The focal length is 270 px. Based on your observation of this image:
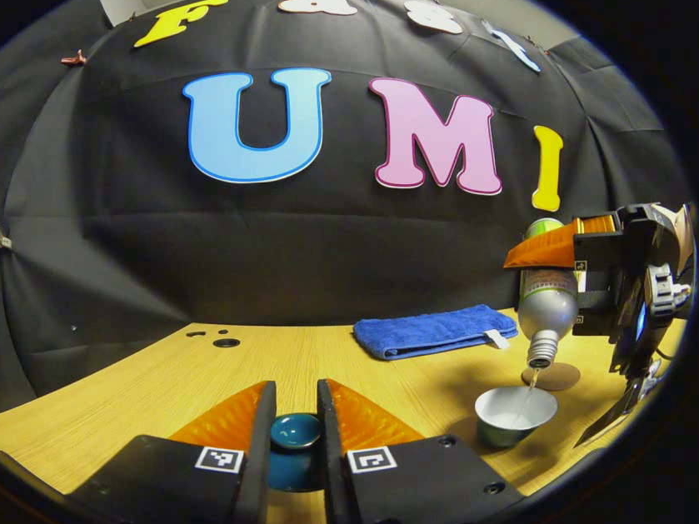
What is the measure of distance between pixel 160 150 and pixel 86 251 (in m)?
0.34

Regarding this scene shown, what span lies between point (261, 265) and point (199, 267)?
5.83 inches

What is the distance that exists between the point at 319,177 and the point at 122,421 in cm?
59.2

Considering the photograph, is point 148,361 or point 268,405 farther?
point 148,361

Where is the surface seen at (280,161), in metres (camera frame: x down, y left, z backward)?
(-0.243, 0.138, -0.514)

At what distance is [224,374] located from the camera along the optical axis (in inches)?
13.40

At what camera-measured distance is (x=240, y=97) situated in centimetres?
45.6

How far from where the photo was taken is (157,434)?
158mm

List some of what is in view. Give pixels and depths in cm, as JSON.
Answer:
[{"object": "lid", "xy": [295, 431], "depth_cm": 9.7}]

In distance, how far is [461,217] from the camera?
0.64 meters

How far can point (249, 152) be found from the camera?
19.41 inches

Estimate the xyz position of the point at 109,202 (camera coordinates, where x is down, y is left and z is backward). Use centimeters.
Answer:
(-16.4, 55.6, -42.6)

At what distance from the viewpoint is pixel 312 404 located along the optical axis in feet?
0.94

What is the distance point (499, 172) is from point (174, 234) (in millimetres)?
857

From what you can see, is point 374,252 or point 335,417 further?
point 374,252

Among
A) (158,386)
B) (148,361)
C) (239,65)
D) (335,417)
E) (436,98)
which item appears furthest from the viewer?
(436,98)

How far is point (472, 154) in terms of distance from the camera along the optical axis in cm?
59.7

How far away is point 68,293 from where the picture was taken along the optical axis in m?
0.36
